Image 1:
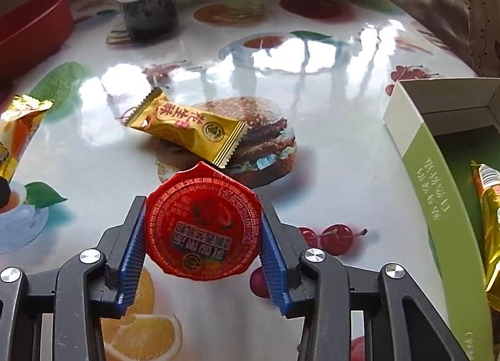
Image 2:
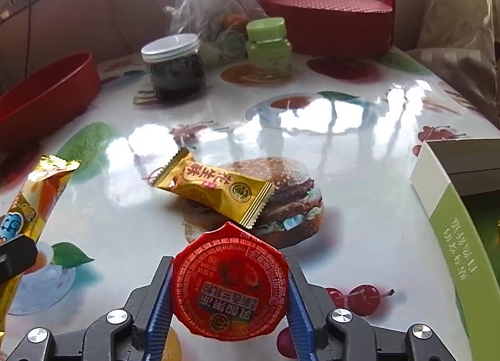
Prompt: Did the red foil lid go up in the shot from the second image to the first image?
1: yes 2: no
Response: 1: yes

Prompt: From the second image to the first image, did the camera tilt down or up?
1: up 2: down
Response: 2: down

